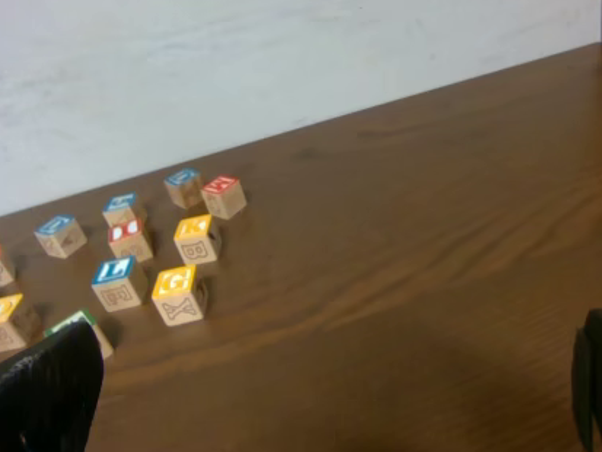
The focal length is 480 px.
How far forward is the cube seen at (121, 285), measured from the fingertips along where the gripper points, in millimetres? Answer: ~233 millimeters
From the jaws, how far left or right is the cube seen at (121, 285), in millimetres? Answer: 165 millimeters left
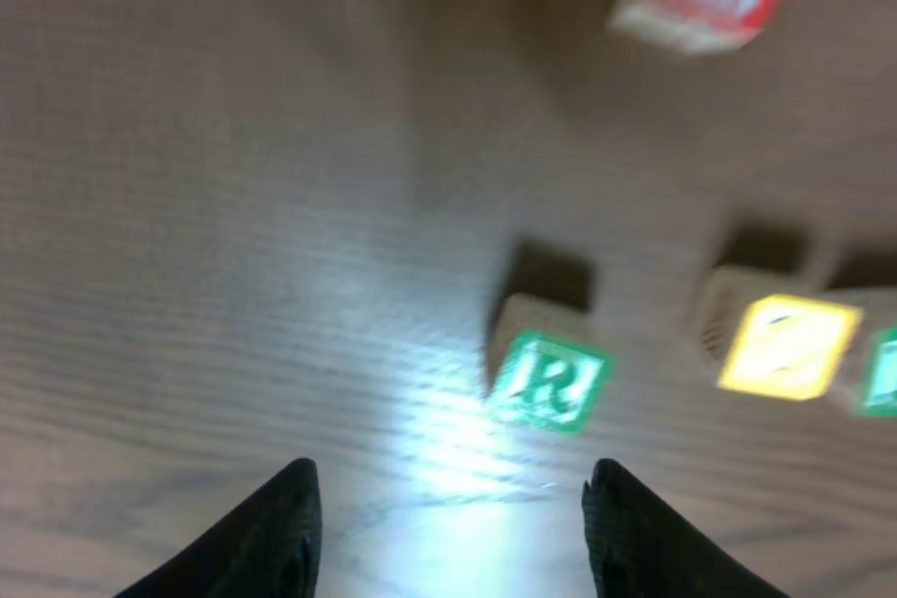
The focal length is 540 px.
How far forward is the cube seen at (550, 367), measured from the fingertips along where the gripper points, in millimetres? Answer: ~64 millimeters
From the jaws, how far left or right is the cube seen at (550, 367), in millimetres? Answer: 30 millimeters right
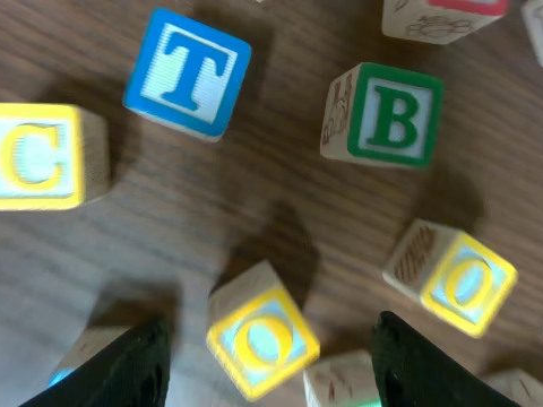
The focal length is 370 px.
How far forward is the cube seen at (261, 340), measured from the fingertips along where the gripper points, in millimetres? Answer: ~18 millimeters
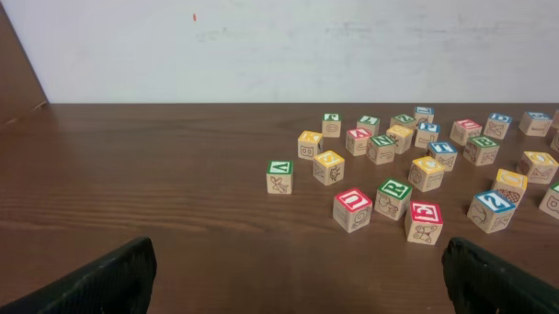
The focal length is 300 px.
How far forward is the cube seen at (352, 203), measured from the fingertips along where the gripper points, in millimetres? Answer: ~185 millimeters
